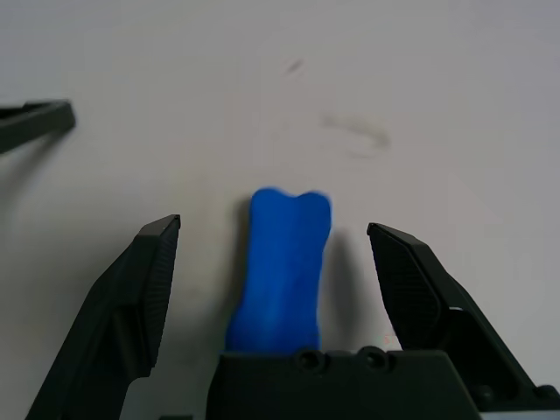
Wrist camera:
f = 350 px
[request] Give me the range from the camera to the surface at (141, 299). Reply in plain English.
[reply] I'd estimate 7.6cm.
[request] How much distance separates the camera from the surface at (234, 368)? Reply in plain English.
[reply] The camera is 6.2cm from the surface at (234, 368).
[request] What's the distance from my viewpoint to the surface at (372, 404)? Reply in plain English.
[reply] Depth: 5.7cm.
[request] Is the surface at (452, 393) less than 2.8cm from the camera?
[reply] no
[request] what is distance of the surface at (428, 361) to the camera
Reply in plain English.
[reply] Maybe 6.4cm.
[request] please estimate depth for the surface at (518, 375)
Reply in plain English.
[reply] The depth is 7.1cm.
